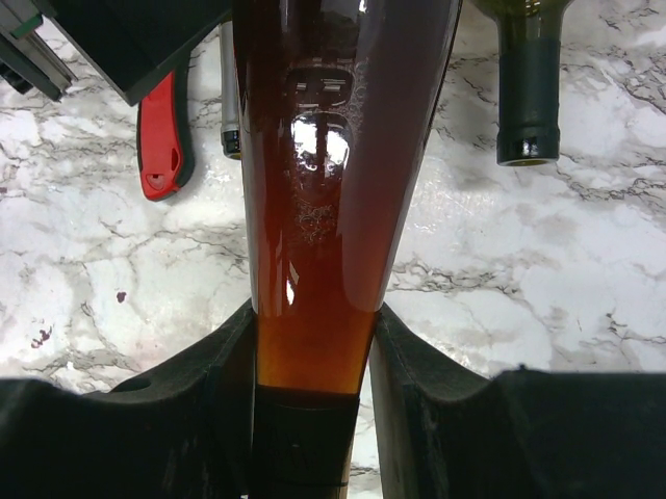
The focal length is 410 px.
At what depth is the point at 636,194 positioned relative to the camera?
0.910 ft

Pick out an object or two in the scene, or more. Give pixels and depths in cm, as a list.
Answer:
- wine bottle [333, 156]: 10.5 cm

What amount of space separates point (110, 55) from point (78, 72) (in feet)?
0.748

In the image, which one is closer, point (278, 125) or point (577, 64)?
point (278, 125)

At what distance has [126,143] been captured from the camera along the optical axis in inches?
12.65

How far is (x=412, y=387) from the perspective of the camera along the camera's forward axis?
0.068 meters

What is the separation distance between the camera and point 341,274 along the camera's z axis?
0.381 ft

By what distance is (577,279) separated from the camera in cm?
28.5

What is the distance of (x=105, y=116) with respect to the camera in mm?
323

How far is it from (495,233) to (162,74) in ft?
0.757

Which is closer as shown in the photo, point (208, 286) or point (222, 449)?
point (222, 449)

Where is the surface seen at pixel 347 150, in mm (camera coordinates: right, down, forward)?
(3, -26, 105)

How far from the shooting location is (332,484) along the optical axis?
13.2 centimetres

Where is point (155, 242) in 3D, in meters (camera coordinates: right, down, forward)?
(-0.143, -0.008, 0.323)

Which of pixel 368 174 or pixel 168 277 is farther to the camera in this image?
pixel 168 277

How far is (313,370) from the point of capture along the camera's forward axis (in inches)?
4.91

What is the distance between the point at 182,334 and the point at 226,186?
0.122 meters

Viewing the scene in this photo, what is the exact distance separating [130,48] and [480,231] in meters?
0.237
